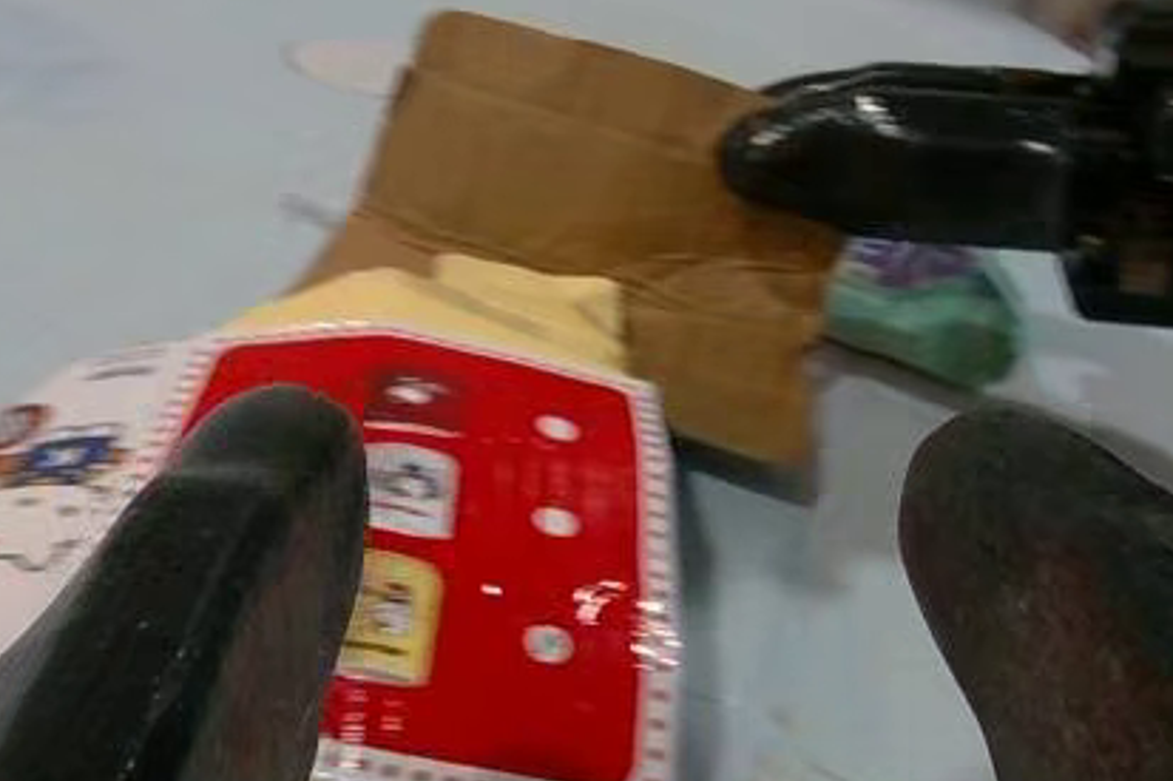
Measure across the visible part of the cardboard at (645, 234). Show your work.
Physical span ≈ 10.5 cm
Edge pixels: (385, 125), (823, 308)
Apparent span = sqrt((823 - 385)^2 + (308 - 125)^2) = 475 px
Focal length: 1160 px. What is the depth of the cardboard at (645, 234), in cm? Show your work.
Distance = focal length * physical span / apparent span = 1160 * 10.5 / 475 = 25.6 cm
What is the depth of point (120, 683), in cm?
6.1
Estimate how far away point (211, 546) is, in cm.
7.0
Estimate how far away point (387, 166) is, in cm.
25.7
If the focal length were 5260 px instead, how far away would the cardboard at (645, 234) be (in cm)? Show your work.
Distance = focal length * physical span / apparent span = 5260 * 10.5 / 475 = 116.3 cm
